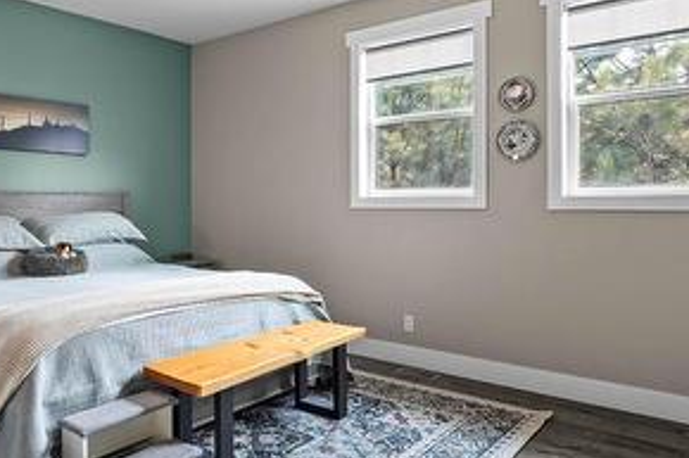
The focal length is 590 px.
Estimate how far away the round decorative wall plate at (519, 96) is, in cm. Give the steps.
Edges: (497, 94), (536, 94)
Physical size ≈ 23.2 cm
Size in the image = 536 - 497 = 39 px
Depth = focal length · physical size / size in the image = 590 · 23.2 / 39 = 351.0 cm
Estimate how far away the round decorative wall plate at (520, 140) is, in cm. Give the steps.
Edges: (494, 140), (540, 140)
Physical size ≈ 27.9 cm
Size in the image = 540 - 494 = 46 px
Depth = focal length · physical size / size in the image = 590 · 27.9 / 46 = 357.8 cm
